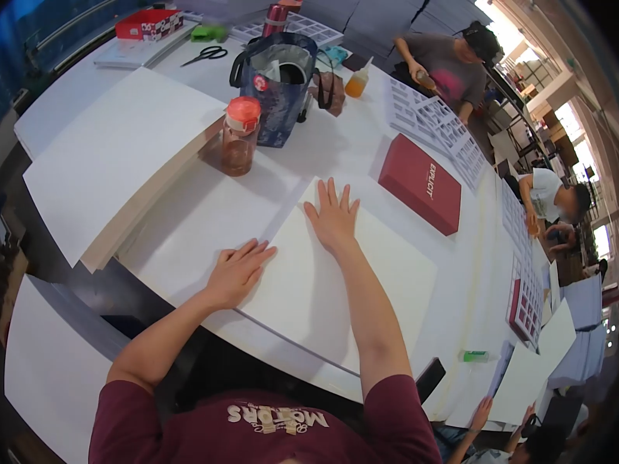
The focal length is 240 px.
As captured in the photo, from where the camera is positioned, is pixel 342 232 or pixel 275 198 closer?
pixel 342 232

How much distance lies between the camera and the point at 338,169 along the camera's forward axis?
2.101 feet

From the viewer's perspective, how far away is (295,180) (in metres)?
0.586

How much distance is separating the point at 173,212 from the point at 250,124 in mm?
240

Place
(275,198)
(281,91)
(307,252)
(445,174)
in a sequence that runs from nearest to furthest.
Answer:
(281,91), (307,252), (275,198), (445,174)

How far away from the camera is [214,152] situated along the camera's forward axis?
0.526 m

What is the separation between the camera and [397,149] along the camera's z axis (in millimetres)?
681

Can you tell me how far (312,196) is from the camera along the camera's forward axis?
538 millimetres

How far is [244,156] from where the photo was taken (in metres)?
0.494

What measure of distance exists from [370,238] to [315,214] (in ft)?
0.501

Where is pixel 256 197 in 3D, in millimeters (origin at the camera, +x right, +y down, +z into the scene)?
(-121, -78, 534)

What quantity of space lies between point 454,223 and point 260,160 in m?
0.609

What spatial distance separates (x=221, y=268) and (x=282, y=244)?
5.09 inches

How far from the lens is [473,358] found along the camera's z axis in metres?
0.578

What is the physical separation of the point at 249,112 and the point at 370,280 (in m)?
0.362

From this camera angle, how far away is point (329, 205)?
52.0 cm

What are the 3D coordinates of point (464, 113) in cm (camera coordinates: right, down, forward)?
(88.9, -66.3, 100.9)

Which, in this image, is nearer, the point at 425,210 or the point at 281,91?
the point at 281,91

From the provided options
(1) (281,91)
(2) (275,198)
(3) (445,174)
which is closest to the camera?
(1) (281,91)

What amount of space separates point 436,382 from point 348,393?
0.300m

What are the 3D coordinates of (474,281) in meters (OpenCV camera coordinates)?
(0.549, 0.156, 0.639)

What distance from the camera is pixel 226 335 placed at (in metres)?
0.402

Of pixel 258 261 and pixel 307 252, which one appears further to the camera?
pixel 307 252
